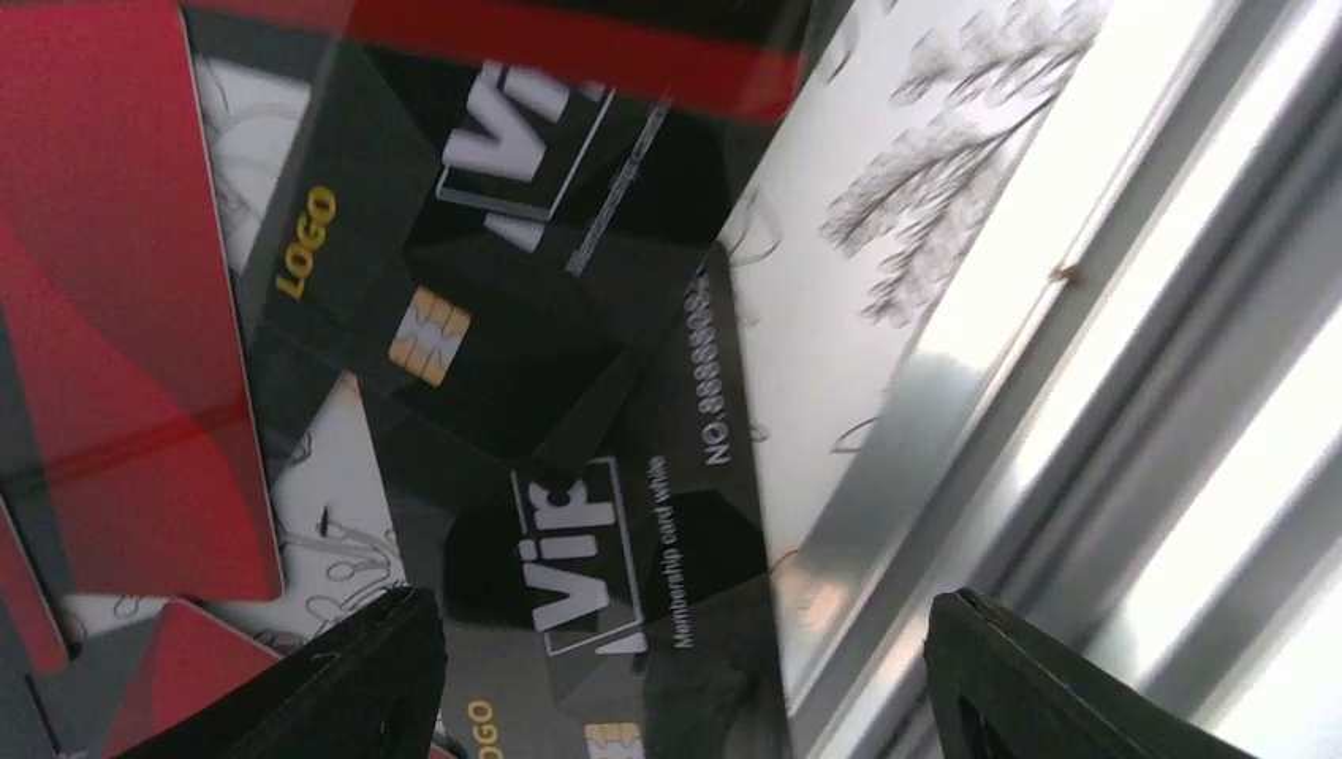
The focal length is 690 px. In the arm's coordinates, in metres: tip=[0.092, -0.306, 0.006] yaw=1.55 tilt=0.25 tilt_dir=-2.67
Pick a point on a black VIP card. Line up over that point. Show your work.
Black VIP card: pixel (486, 237)
Where the gripper would land: (688, 616)
Gap right in the image ≈ -0.025 m
Gap up in the image ≈ 0.053 m
Image right, in the arm's axes = (cos(yaw), sin(yaw)) = (cos(1.55), sin(1.55)) = (0.021, 1.000)
Image up, in the arm's axes = (-sin(yaw), cos(yaw)) = (-1.000, 0.021)
Move = gap right * image right + gap up * image up = -0.025 * (0.021, 1.000) + 0.053 * (-1.000, 0.021) = (-0.054, -0.024) m
Goal = tip + move = (0.092, -0.306) + (-0.054, -0.024) = (0.038, -0.330) m
Length of the move = sqrt((-0.054)^2 + (-0.024)^2) = 0.059 m
Lined up before moving (within 0.02 m)? 0.059 >= 0.02, so no
